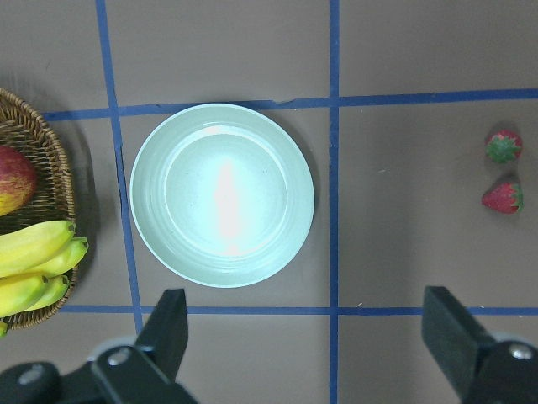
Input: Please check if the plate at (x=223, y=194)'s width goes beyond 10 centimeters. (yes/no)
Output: Yes.
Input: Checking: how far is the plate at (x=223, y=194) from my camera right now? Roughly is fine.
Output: Roughly 43 centimeters from the viewpoint.
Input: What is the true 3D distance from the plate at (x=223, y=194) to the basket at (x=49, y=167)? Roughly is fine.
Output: About 20 centimeters, straight-line.
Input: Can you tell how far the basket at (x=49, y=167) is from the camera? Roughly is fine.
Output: The depth is 44 centimeters.
